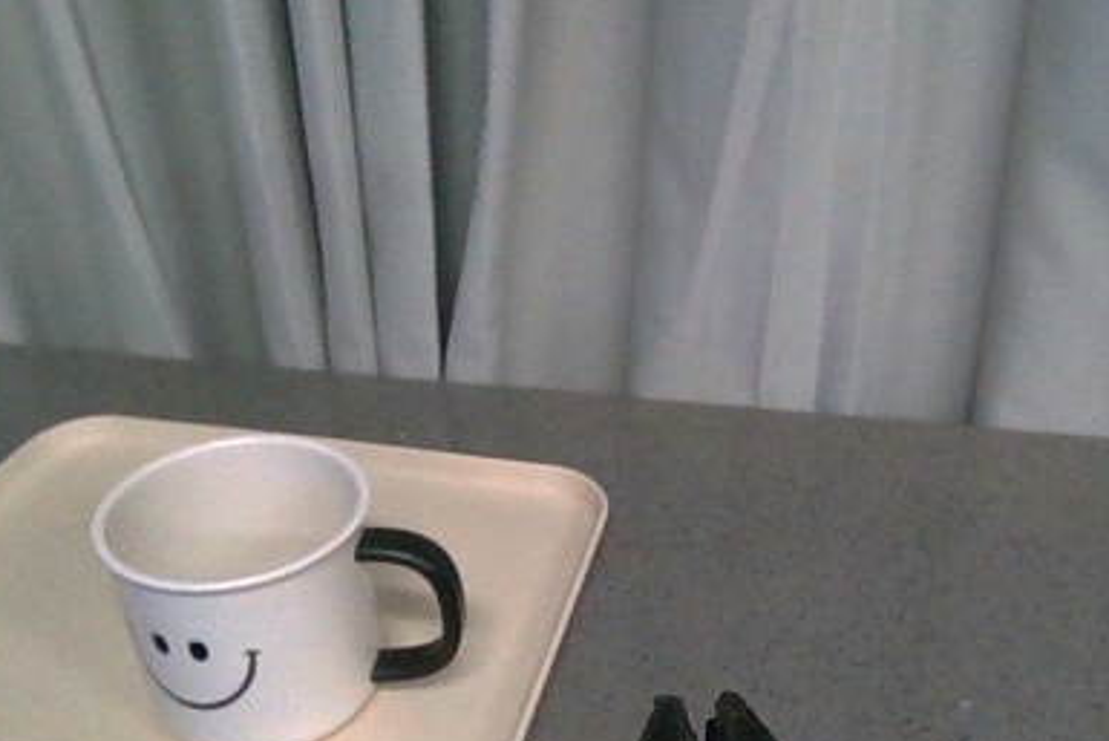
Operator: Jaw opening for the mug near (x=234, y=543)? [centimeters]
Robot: Close to 10.0 centimeters.
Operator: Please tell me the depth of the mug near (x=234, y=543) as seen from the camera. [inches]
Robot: 17.6 inches from the camera.
